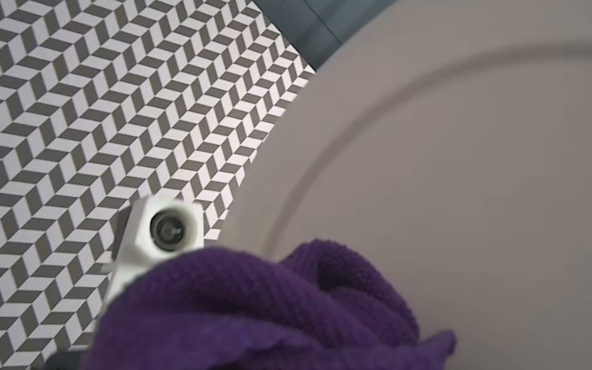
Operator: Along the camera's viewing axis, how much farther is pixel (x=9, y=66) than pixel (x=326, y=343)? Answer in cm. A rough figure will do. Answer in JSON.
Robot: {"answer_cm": 51}
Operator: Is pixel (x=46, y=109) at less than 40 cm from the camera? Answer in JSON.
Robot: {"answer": false}
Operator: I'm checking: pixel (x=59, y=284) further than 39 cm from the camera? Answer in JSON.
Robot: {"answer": true}
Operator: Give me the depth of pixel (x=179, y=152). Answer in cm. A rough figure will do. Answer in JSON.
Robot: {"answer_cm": 67}
